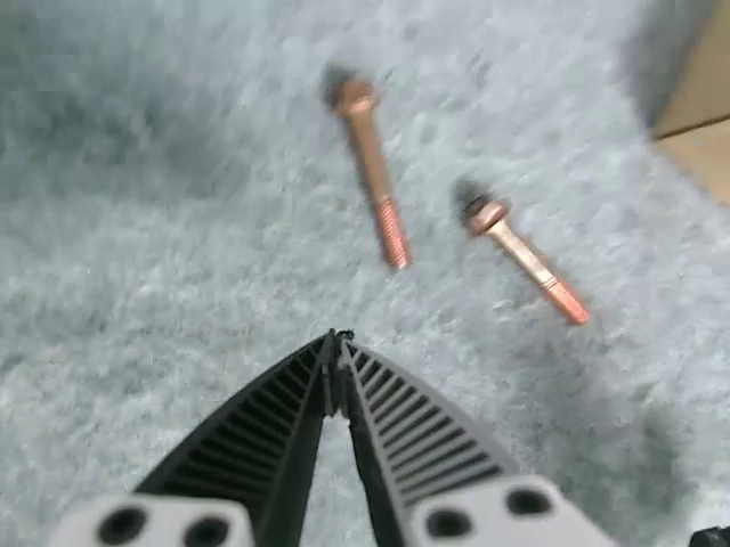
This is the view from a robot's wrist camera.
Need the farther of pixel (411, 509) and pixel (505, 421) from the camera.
pixel (505, 421)
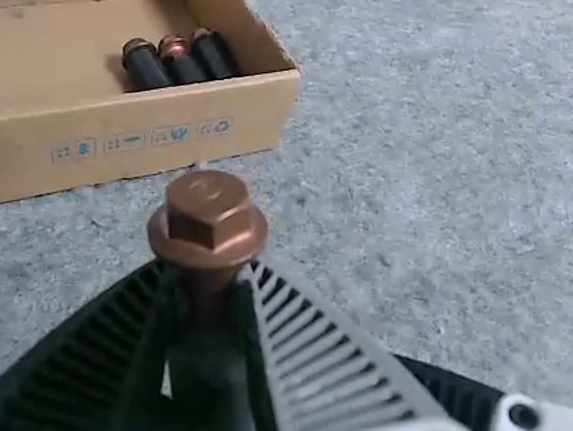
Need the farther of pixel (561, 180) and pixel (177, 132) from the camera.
pixel (561, 180)
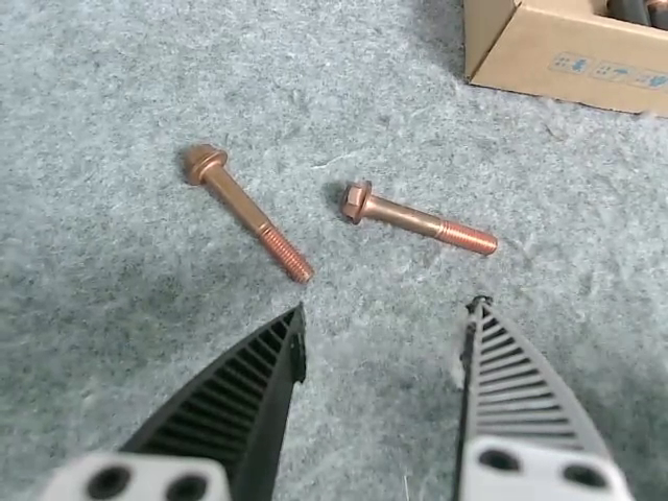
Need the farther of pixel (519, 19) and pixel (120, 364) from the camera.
pixel (519, 19)
